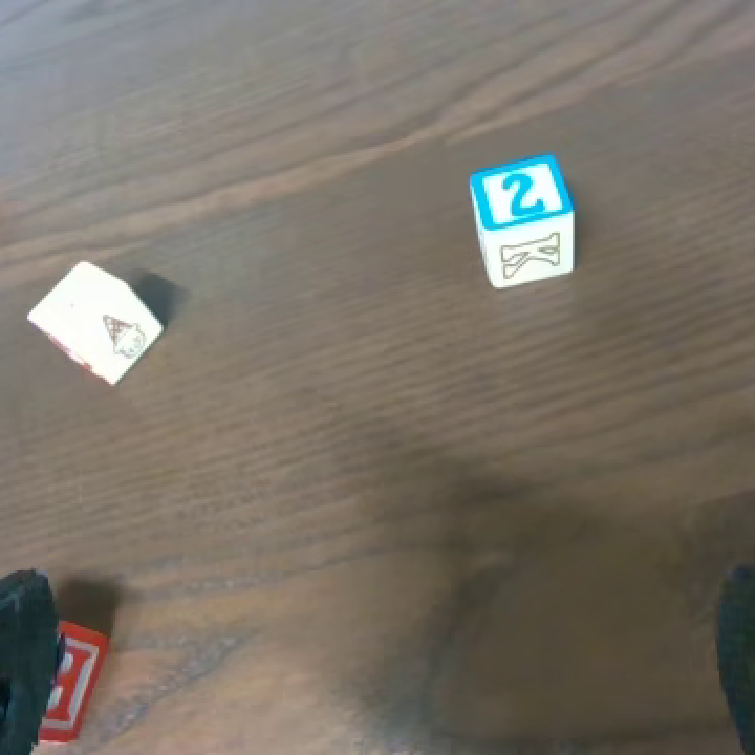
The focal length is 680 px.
1. remaining fingertip advance to the cube at <521, 198>, in millimetres? Leave out the unit.
156
2. Across and up/down, how far is the cube at <521, 198> from where the TCP is pointing, in millimetres? Leave out the unit. Use signs: + is right and down.
[46, -31]
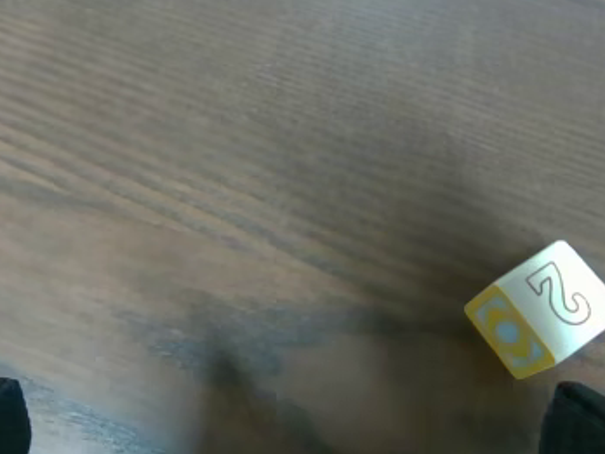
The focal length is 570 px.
3. remaining fingertip advance to the cube at <548, 307>, in millimetres? Leave out the unit.
70
